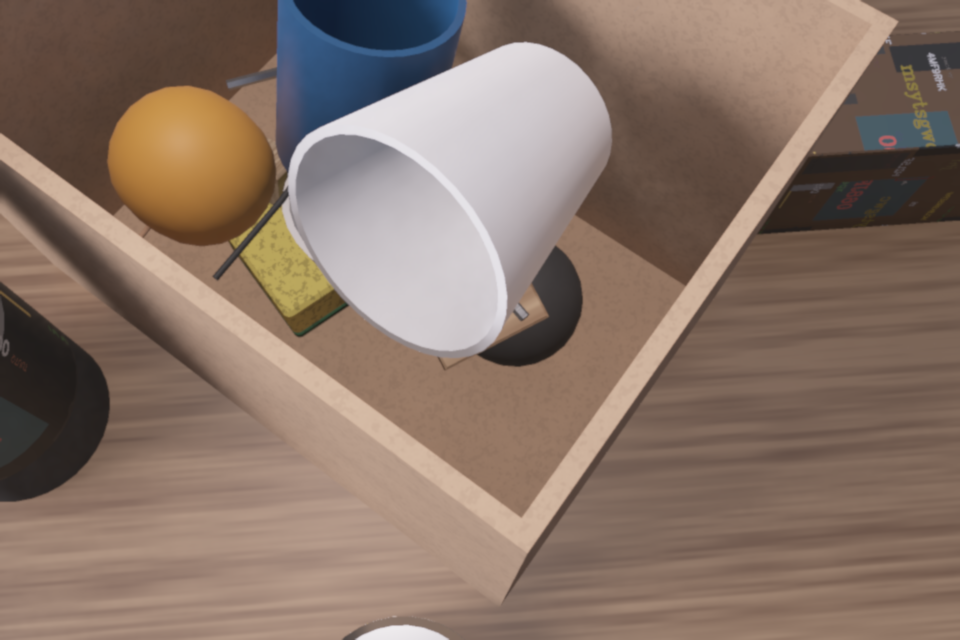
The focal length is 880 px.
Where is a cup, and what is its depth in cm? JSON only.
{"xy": [411, 230], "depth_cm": 32.0}
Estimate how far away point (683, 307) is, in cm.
23.9
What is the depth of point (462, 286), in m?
0.31
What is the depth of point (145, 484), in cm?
43.9
